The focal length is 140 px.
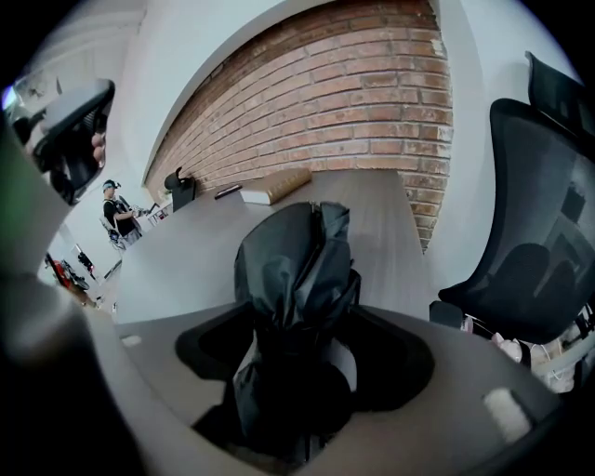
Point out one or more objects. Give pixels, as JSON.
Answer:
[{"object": "bunched umbrella fabric", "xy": [297, 269]}]

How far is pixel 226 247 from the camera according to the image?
269 mm

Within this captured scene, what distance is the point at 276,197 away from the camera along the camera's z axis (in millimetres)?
394

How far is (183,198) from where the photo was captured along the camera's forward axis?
1044 mm

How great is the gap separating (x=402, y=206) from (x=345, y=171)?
1.069 feet

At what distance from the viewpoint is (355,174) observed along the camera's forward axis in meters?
0.461

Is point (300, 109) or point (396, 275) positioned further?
point (300, 109)

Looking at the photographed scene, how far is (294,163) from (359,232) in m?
0.536

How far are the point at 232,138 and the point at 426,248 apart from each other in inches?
46.51

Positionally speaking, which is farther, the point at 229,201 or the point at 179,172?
the point at 179,172

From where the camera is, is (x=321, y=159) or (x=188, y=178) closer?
(x=321, y=159)

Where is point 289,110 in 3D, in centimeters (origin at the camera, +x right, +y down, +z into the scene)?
(-4.1, -51.7, 46.3)

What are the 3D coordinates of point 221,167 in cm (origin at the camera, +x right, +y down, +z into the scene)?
(-54.6, -47.3, 85.2)

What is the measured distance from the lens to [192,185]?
1.013 meters

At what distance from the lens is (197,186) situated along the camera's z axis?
1.165 meters

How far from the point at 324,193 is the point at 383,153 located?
303 millimetres

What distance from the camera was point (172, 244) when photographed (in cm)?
36.1

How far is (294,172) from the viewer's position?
47.8 centimetres
